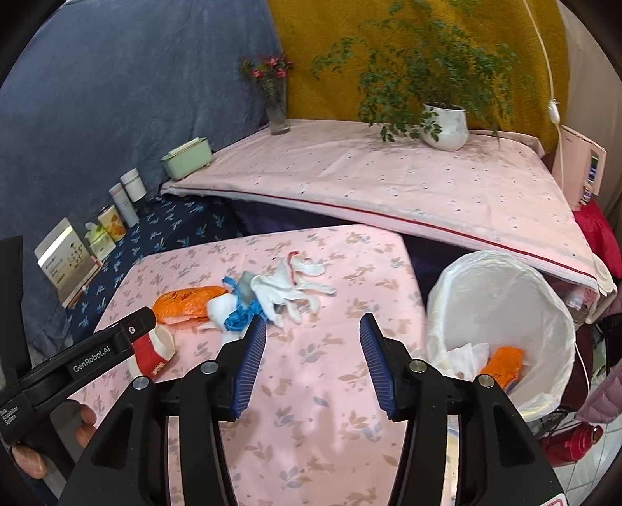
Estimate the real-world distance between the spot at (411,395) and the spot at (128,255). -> approx. 83.7 cm
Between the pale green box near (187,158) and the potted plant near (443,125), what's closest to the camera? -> the potted plant
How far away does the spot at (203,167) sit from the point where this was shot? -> approx. 85.2 cm
